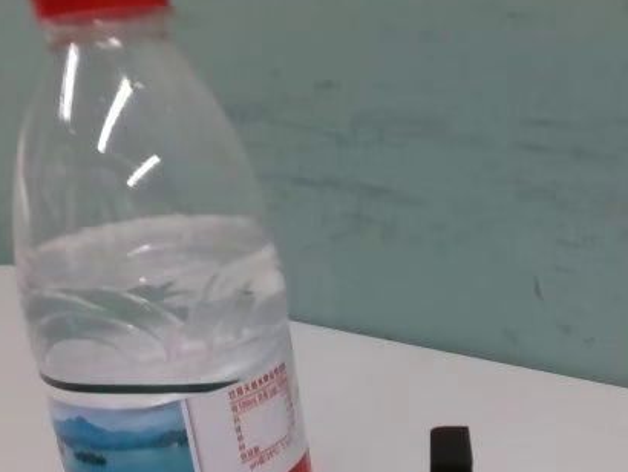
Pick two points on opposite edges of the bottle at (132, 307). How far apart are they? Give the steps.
Actual size ≈ 6.2 cm
Edges: (26, 324), (283, 285)
Apparent size = √((283 - 26)² + (324 - 285)²) = 260 px
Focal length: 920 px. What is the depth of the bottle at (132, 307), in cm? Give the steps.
Distance = focal length × actual size / apparent size = 920 × 6.2 / 260 = 21.9 cm
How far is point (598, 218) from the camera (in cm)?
47.3
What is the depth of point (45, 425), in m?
0.53
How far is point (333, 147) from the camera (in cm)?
57.8
